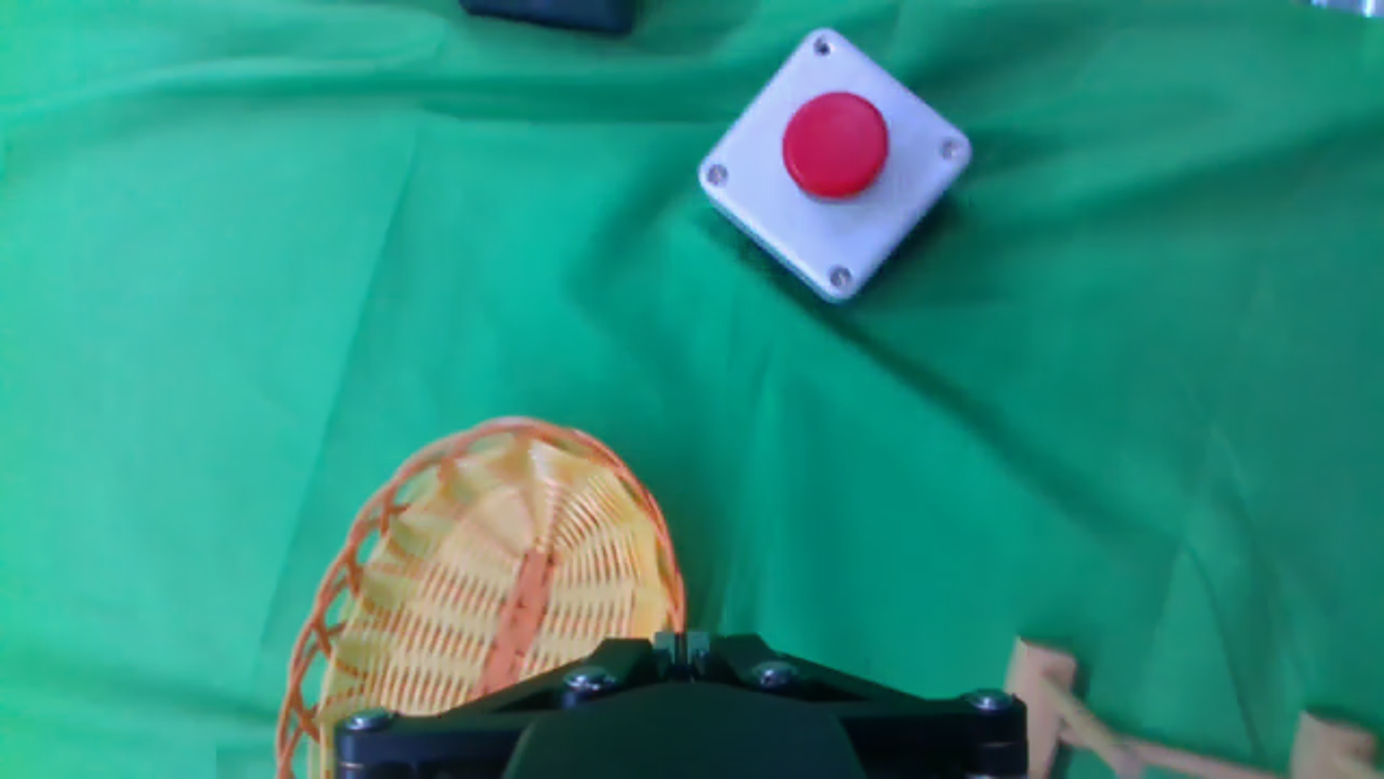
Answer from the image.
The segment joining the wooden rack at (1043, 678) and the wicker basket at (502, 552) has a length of 22.4 cm.
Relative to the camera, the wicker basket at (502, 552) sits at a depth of 41.0 cm.
